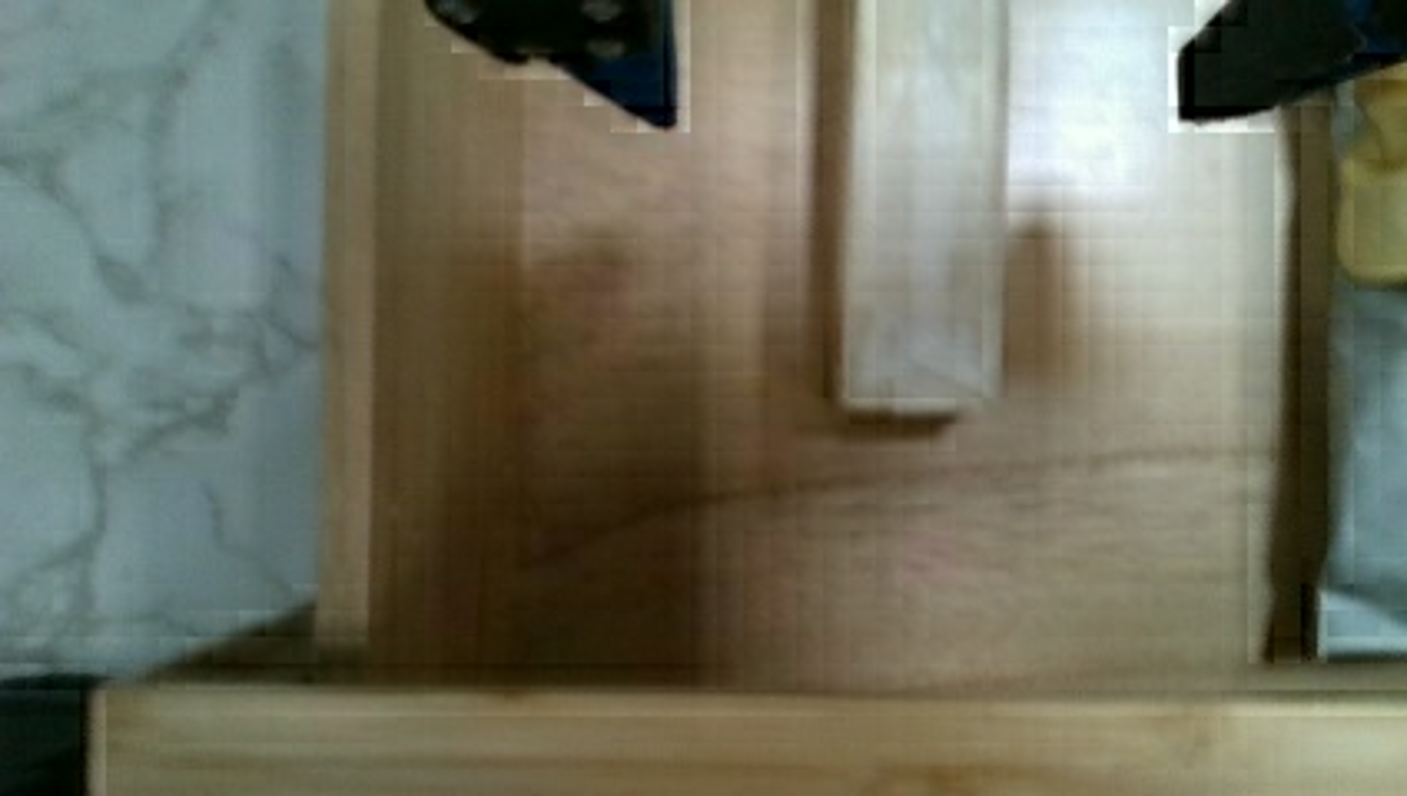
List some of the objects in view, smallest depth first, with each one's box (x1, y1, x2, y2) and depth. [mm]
- light wooden block: [823, 0, 1009, 415]; 202 mm
- wooden drawer: [319, 0, 1327, 693]; 236 mm

